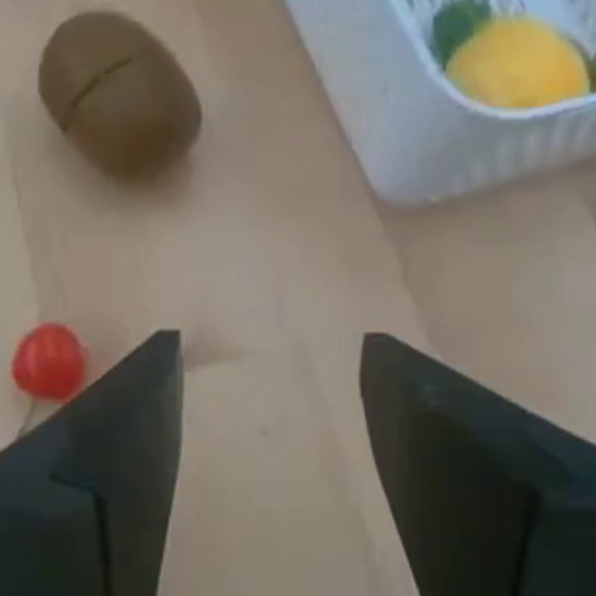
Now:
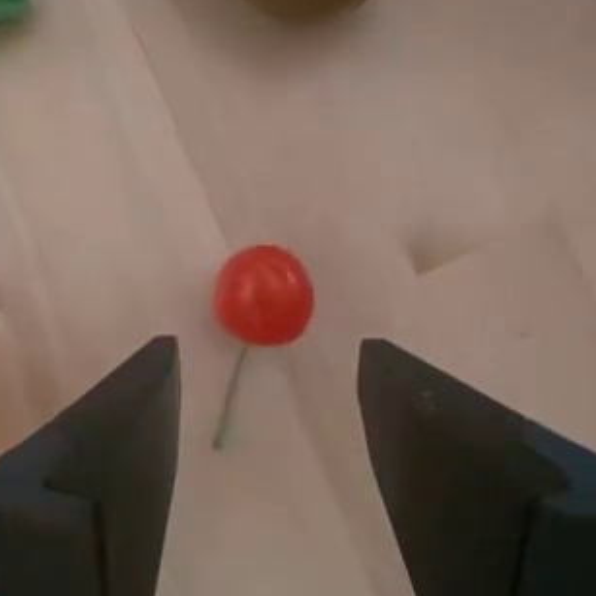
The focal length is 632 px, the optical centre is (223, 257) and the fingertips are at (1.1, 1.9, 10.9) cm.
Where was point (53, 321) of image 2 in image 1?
out of view
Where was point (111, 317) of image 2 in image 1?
out of view
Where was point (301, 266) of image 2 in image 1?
[79, 343]
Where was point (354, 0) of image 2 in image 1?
[164, 163]
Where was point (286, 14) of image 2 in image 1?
[111, 168]
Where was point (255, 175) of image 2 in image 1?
[75, 279]
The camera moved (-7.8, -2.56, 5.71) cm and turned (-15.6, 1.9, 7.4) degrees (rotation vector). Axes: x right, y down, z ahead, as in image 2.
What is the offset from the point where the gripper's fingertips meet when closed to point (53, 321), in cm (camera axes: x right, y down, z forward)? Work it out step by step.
Match in image 1: out of view, so can't triangulate
Depth ≈ 17.3 cm
Right of the camera = (x - centre x) · depth / focal length = (53 - 223) · 17.3 / 632 = -4.7 cm
Down from the camera = (y - centre y) · depth / focal length = (321 - 257) · 17.3 / 632 = 1.8 cm
From the fingertips = (right, down, depth) - fingertips = (-4.7, 1.8, 17.3) - (1.1, 1.9, 10.9) = (-5.8, -0.1, 6.4) cm
Is that point where the fingertips would close? no
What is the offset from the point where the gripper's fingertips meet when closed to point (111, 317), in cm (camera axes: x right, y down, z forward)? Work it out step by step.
Match in image 1: out of view, so can't triangulate
Depth ≈ 17.5 cm
Right of the camera = (x - centre x) · depth / focal length = (111 - 223) · 17.5 / 632 = -3.1 cm
Down from the camera = (y - centre y) · depth / focal length = (317 - 257) · 17.5 / 632 = 1.7 cm
From the fingertips = (right, down, depth) - fingertips = (-3.1, 1.7, 17.5) - (1.1, 1.9, 10.9) = (-4.2, -0.2, 6.6) cm
Is that point where the fingertips would close? no
